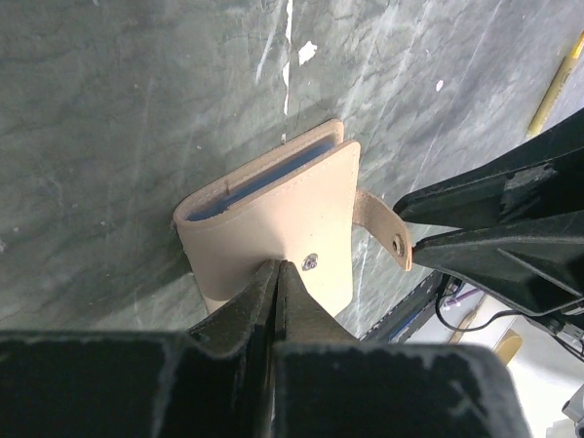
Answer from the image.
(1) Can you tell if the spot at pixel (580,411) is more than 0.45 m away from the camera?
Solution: yes
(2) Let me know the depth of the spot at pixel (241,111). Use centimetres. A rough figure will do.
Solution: 12 cm
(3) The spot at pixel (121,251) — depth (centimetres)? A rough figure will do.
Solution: 12 cm
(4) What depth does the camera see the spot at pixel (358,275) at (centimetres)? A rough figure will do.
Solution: 26 cm
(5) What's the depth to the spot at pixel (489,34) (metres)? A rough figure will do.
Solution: 0.22 m
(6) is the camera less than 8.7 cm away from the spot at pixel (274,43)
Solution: no
